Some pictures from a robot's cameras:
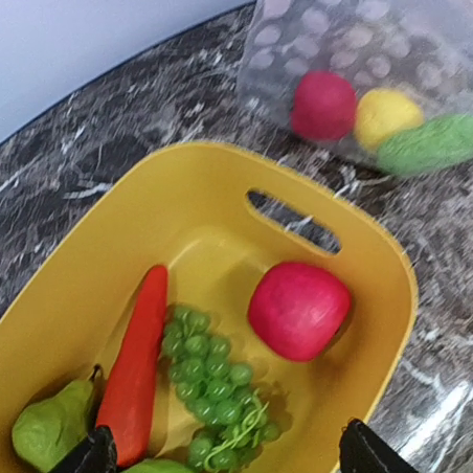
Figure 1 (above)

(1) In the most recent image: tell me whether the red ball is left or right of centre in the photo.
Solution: Right.
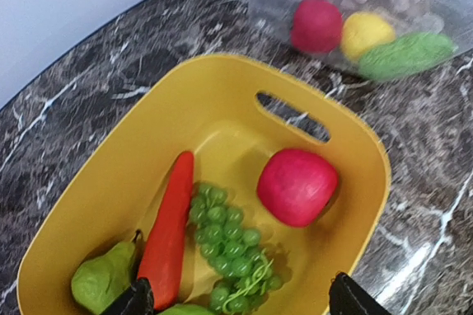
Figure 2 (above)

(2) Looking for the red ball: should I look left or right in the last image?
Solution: Right.
